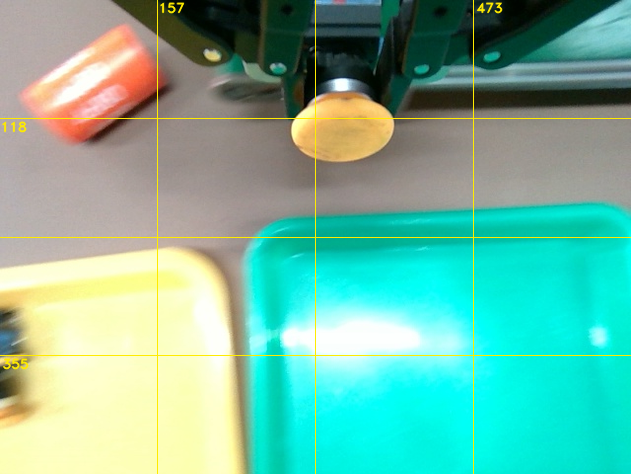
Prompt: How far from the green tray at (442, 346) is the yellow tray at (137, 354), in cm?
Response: 21.0

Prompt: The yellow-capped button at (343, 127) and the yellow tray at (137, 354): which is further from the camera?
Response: yellow tray

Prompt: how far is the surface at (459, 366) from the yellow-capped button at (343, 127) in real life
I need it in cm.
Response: 19.0

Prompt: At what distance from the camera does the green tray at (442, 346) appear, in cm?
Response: 25.5

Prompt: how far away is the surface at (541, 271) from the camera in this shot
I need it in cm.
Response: 25.8

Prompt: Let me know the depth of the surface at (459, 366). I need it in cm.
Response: 25.2

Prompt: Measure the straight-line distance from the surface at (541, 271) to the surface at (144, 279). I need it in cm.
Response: 27.0

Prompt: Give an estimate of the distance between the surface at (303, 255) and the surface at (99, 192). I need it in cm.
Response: 16.2

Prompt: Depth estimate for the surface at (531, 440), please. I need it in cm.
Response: 24.4

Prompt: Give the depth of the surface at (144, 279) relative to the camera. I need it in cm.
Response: 25.8

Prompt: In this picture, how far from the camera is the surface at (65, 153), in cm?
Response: 29.1

